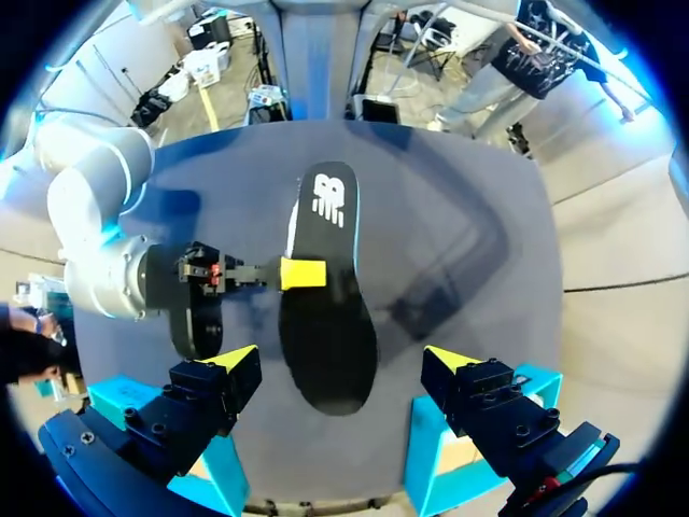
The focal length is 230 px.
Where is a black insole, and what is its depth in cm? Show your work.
Position in the image: (326, 327)
Endpoints: (283, 295), (357, 286)
Size in the image = √((357 − 283)² + (295 − 286)²) = 75 px
Real size ≈ 6.7 cm
Depth = focal length × real size / size in the image = 230 × 6.7 / 75 = 20.5 cm
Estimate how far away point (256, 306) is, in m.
0.406
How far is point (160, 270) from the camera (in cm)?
16.2
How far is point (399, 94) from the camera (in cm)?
143.0
